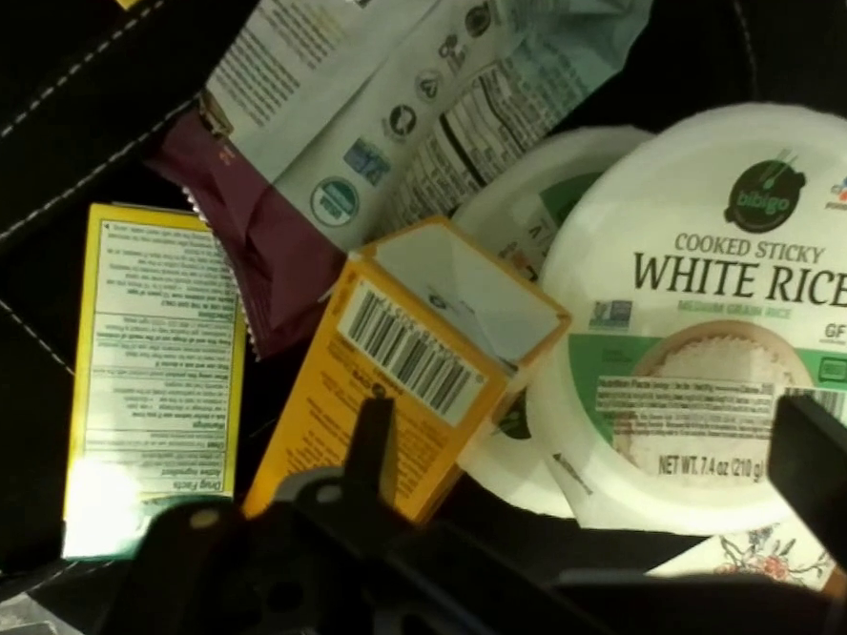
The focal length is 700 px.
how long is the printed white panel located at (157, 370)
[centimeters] About 8.0 cm, I think.
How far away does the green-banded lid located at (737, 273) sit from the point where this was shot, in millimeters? It's roughly 214 mm from the lens.
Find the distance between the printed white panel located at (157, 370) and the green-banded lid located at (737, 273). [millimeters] I get 178 mm.
